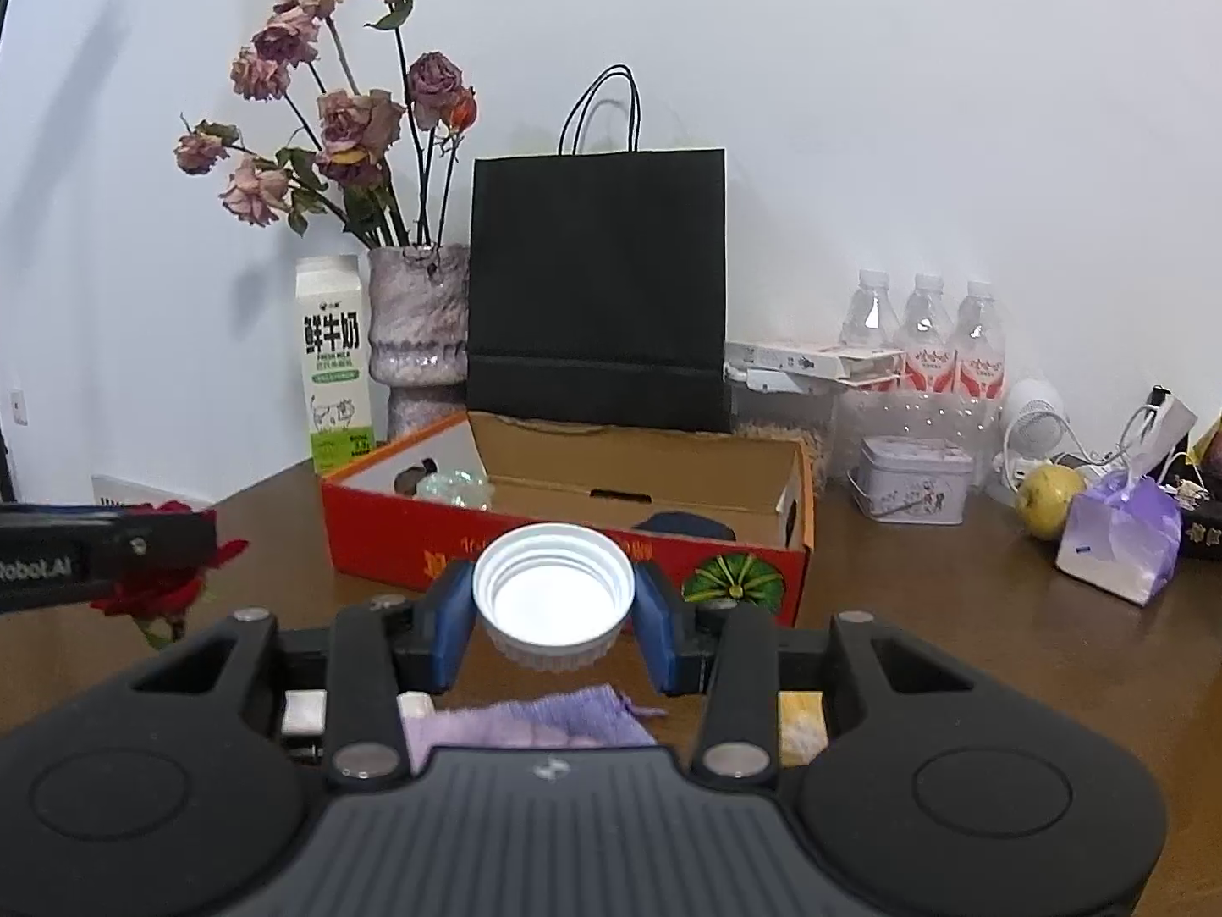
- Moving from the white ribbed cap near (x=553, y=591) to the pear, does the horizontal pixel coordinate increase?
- Yes.
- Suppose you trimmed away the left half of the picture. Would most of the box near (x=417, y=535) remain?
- No.
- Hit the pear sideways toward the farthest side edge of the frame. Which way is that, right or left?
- Left.
